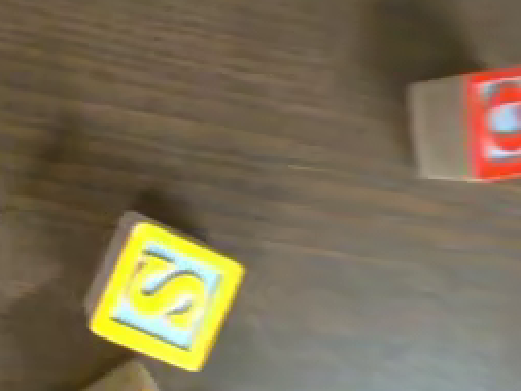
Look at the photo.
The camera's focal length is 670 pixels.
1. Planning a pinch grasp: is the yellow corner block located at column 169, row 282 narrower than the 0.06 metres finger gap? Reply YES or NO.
YES
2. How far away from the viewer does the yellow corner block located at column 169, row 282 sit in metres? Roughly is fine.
0.17
